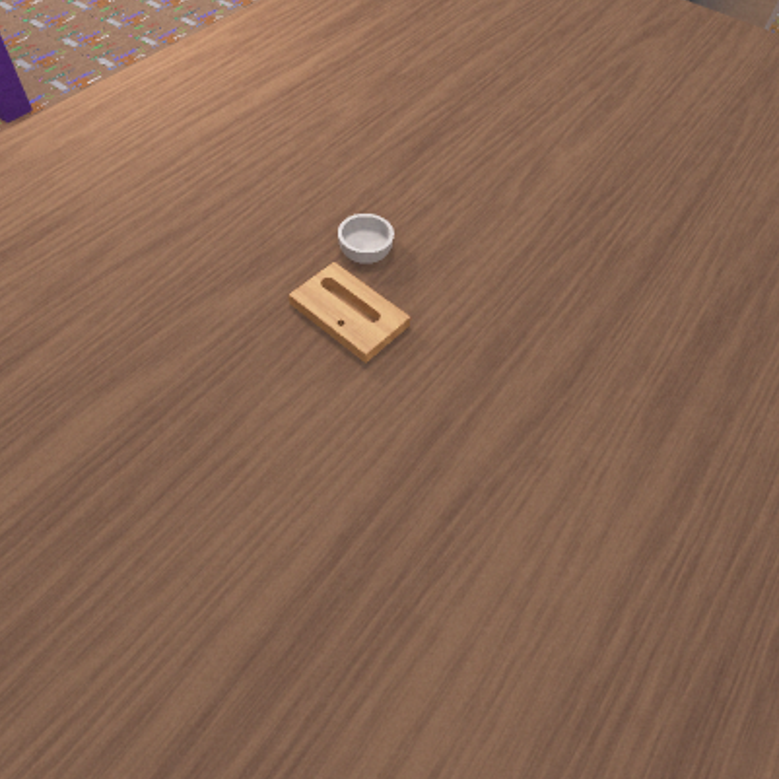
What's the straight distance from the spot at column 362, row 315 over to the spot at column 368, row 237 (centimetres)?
9.1 centimeters
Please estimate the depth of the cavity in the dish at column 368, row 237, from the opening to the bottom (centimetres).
1.2 centimeters
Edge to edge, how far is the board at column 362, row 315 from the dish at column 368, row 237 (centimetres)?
1.7 centimeters
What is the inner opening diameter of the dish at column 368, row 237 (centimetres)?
4.4 centimeters
